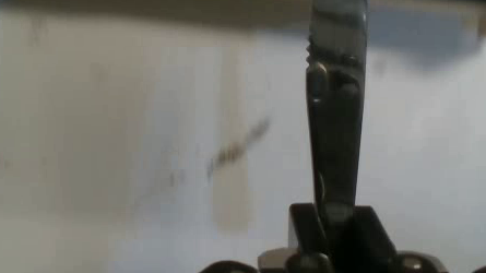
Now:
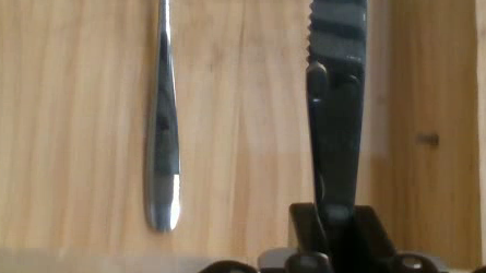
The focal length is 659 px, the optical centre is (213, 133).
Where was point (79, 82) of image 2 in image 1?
out of view
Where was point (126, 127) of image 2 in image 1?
out of view
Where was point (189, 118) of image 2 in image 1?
out of view
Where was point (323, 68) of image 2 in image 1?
moved
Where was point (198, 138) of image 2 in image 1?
out of view
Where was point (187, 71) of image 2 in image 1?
out of view
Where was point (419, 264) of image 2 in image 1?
on the gripper
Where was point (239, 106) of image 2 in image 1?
out of view
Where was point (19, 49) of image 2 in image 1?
out of view
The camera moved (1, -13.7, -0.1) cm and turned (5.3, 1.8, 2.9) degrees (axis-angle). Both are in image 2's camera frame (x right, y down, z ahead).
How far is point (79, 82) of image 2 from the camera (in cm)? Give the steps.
Match in image 1: out of view, so can't triangulate
Depth by eye ≈ 38.7 cm
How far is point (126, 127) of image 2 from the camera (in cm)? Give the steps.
Match in image 1: out of view, so can't triangulate
Depth by eye ≈ 38.4 cm
